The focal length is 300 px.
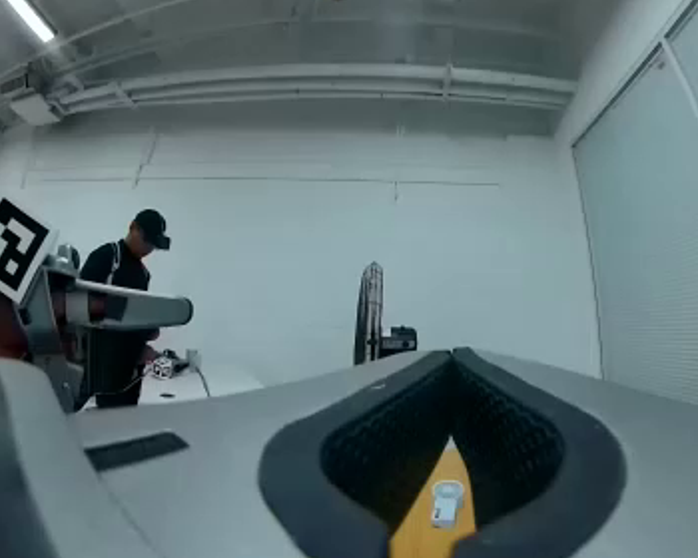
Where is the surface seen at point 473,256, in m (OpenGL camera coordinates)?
(0.878, 0.142, -2.039)

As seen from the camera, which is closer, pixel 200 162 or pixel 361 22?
pixel 361 22

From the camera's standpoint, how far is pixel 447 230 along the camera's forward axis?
2.136 metres

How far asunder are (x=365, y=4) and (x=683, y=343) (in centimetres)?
345.8

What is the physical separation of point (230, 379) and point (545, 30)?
3580 mm

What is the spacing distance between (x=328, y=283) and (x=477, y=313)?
3.578 feet

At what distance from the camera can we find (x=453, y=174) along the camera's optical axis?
7.264ft

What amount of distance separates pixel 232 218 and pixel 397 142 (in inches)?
61.38

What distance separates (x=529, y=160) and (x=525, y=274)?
101.7cm

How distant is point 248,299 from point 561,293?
232.0 centimetres

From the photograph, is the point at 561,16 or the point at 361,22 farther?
the point at 361,22

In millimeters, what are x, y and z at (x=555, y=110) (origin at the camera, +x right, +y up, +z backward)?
(1739, 1439, -1900)

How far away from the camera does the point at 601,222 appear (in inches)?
57.60

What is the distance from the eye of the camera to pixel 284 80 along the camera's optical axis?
2116mm

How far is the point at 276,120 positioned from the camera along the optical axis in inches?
108.75

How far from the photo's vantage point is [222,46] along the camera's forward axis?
2.834 meters

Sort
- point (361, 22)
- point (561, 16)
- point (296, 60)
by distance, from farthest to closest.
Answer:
point (296, 60), point (361, 22), point (561, 16)

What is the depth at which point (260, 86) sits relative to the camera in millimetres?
2159

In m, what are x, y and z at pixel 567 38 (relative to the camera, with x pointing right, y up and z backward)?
(1.674, 1.943, -1.479)

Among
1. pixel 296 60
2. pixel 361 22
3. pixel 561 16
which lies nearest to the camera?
pixel 561 16

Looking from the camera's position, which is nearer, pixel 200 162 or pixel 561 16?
pixel 561 16

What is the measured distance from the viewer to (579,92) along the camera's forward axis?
147.6 centimetres

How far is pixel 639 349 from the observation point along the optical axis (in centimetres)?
115.9
